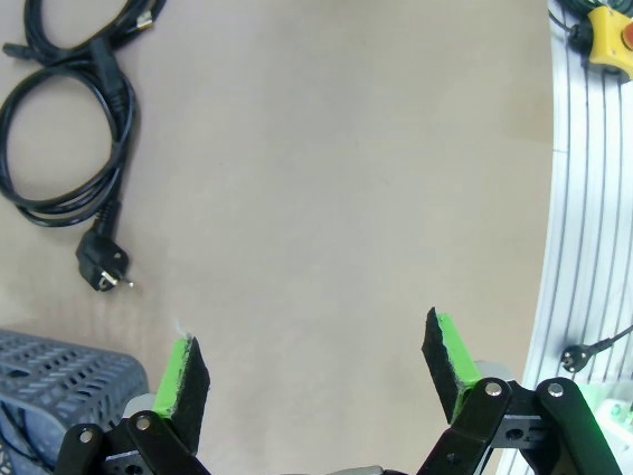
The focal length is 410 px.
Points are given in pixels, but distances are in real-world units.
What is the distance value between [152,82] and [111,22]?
6.6cm

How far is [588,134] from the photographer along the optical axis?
415 mm

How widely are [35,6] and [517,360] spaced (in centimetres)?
53.7

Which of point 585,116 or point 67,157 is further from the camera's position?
point 585,116

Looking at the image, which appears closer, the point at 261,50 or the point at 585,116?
the point at 261,50

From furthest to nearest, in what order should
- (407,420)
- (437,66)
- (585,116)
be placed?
1. (585,116)
2. (407,420)
3. (437,66)

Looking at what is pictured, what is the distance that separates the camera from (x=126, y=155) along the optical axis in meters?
0.29

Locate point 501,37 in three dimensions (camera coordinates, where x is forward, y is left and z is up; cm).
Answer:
(27.2, -14.7, 15.9)

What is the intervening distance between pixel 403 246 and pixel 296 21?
0.19 meters

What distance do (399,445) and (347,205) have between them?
0.20m

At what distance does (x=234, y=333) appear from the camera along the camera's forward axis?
11.64 inches

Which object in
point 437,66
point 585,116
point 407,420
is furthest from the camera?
point 585,116

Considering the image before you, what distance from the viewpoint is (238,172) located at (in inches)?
11.28

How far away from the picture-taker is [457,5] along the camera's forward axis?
0.27 m

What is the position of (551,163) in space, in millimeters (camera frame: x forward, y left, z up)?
(279, -185, 58)

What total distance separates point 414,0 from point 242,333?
0.949 ft

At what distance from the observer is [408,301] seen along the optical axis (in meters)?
0.29

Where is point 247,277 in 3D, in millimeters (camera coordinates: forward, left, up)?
(292, 50, -29)

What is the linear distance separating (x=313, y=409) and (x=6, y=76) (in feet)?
1.36

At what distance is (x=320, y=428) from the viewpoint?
11.81 inches

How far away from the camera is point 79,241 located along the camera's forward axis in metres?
0.27

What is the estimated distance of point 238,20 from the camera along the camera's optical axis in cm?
27.8
